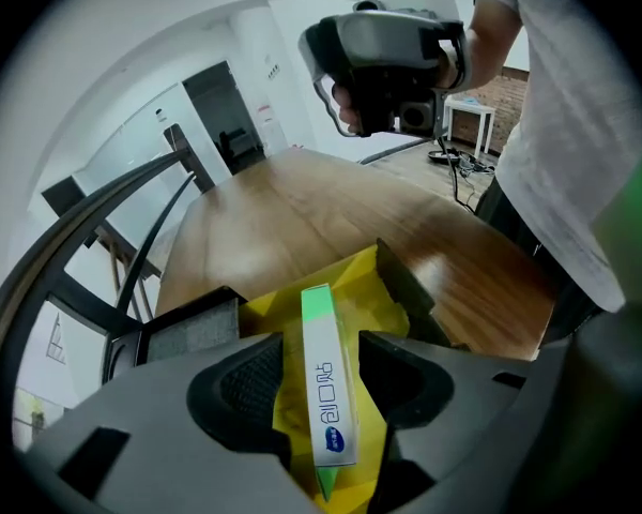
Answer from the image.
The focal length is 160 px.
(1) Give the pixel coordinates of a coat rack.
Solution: can't see any coat rack
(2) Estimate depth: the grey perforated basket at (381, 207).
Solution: no grey perforated basket visible
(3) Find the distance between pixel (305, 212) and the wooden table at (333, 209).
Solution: approximately 53 mm
